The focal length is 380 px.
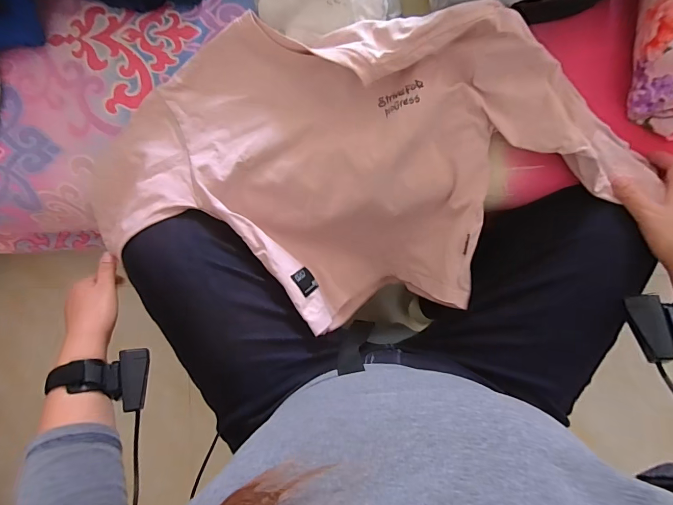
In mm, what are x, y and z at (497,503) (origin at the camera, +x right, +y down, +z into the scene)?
(87, 135, 200)

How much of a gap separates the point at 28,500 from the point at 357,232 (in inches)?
19.25

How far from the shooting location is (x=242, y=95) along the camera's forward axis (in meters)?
0.489

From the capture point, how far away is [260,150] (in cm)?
47.9

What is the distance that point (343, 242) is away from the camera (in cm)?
61.3

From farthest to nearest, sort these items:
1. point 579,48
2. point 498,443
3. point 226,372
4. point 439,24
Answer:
1. point 579,48
2. point 226,372
3. point 439,24
4. point 498,443

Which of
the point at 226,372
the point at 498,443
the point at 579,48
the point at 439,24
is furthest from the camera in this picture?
the point at 579,48

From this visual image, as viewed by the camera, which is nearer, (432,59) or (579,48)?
(432,59)

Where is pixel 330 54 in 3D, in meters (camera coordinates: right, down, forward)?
(-0.008, -0.225, 0.446)

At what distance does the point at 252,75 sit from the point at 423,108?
0.215 m

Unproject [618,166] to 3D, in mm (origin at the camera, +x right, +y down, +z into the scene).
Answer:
(324, -98, 454)

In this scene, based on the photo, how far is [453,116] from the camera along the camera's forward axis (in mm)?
475

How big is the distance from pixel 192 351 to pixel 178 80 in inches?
13.74

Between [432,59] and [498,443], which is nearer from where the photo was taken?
[498,443]

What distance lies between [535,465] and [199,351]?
0.386 m

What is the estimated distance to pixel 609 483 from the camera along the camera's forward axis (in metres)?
0.208

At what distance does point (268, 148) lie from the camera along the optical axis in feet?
1.580

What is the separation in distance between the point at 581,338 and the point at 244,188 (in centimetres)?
45.7

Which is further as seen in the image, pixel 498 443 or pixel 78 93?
pixel 78 93

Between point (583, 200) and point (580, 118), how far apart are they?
0.099m

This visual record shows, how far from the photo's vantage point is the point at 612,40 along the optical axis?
49.3 cm

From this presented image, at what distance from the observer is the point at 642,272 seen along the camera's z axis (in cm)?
45.7

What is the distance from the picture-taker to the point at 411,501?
0.655 ft
